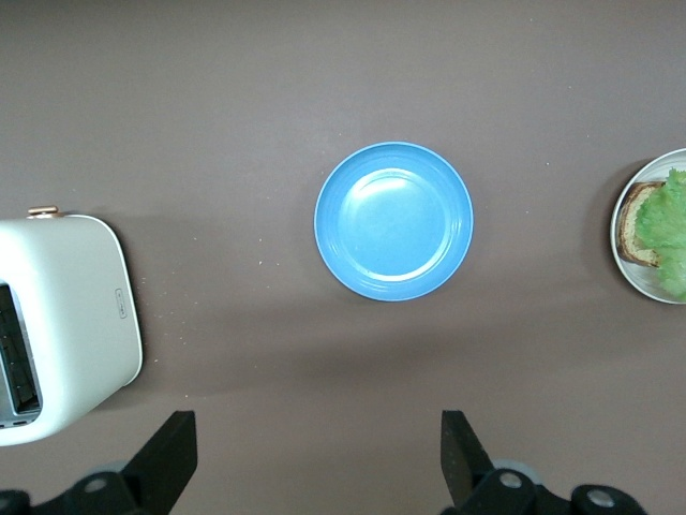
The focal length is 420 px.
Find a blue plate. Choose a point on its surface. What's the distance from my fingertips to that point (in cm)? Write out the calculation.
Where the fingertips would meet: pixel (320, 419), depth ≈ 16.4 cm
Blue plate: pixel (392, 219), depth ≈ 53.4 cm
Ahead = object depth − fingertip depth = 53.4 − 16.4 = 37.0 cm
Right of the fingertips ≈ 7.0 cm
Down from the fingertips ≈ -11.7 cm
Straight-line distance = √(ahead² + right² + down²) = √(37.0² + 7.0² + (-11.7)²) = 39.4 cm
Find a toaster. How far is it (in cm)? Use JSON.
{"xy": [65, 322], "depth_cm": 41.1}
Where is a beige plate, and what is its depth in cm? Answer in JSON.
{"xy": [641, 276], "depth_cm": 54.0}
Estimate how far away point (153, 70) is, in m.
0.516
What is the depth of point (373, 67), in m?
0.518
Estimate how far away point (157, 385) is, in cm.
56.8
